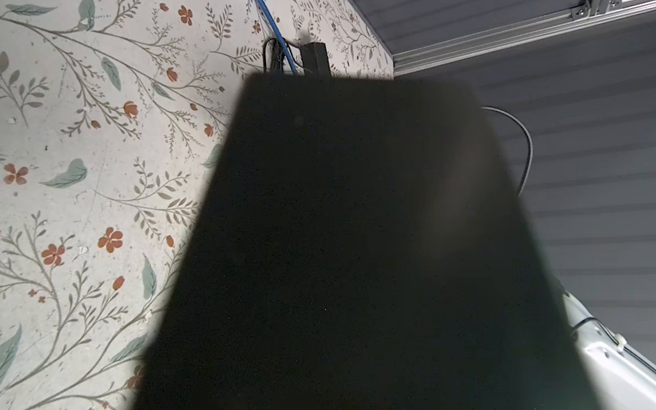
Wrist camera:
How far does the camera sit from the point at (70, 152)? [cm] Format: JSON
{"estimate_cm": 25.7}

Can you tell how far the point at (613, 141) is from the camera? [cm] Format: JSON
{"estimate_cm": 72.2}

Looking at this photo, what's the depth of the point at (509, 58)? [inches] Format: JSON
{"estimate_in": 32.9}

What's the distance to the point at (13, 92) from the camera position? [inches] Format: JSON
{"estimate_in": 9.1}

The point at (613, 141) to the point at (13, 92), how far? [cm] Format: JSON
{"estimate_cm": 91.9}

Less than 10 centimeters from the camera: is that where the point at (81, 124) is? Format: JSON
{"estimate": false}

